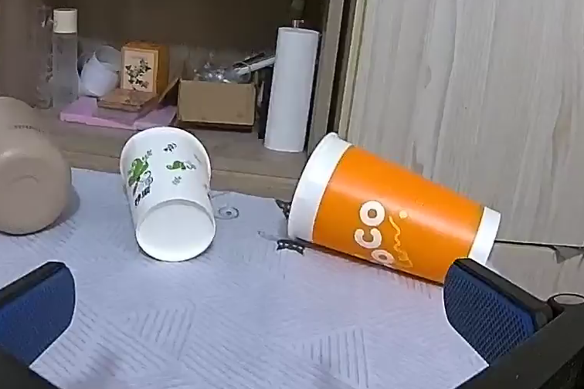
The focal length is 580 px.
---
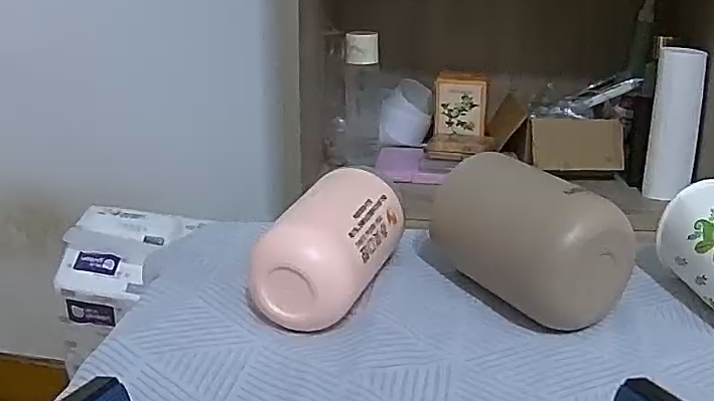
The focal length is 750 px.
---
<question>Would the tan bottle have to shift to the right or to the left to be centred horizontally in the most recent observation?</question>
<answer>Left.</answer>
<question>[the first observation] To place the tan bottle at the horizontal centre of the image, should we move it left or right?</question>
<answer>Right.</answer>
